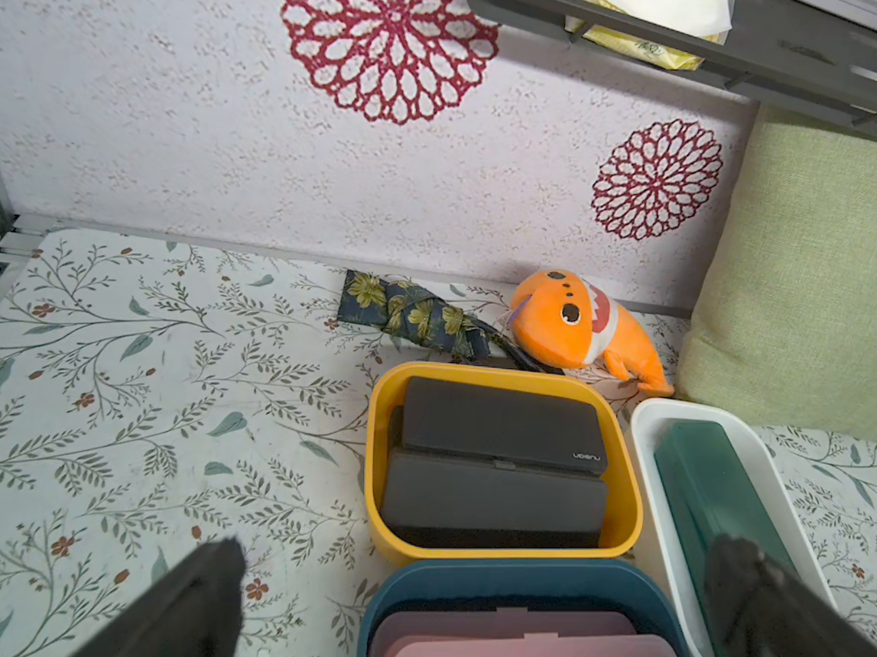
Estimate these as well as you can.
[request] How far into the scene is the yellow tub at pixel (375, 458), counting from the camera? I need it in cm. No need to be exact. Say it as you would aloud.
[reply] forty-three centimetres
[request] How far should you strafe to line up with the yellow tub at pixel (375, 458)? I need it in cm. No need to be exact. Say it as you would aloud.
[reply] left ten centimetres
